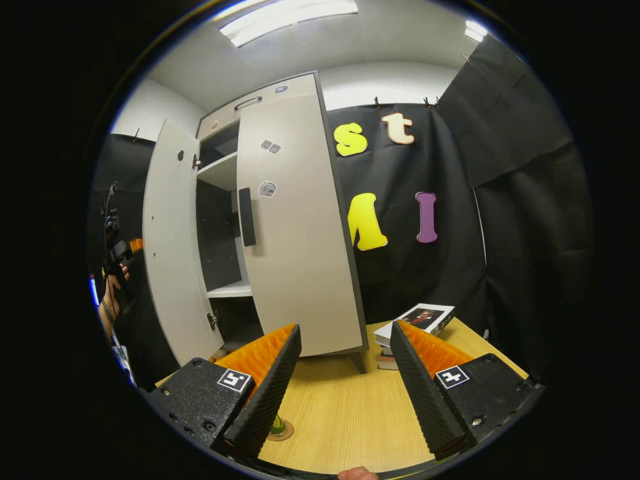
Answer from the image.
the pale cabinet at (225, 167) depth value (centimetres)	55.8
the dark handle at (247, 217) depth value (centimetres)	44.1
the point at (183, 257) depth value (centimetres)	47.7
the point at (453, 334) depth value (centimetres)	46.6
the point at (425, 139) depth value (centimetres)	92.4
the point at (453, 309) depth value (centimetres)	47.6
